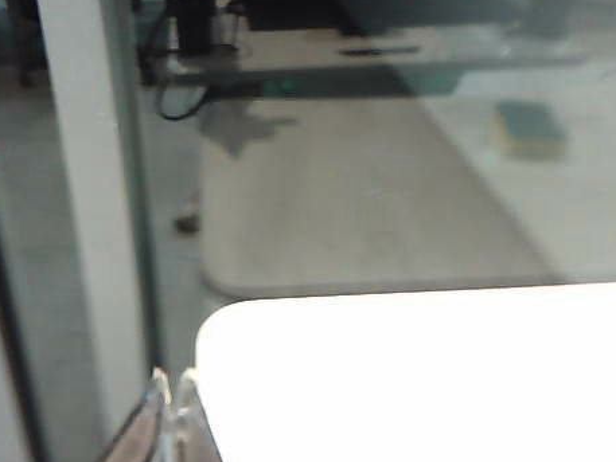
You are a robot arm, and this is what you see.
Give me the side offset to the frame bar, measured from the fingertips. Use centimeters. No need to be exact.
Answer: left by 9 centimeters
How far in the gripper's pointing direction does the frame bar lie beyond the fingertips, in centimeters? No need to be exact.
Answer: about 28 centimeters
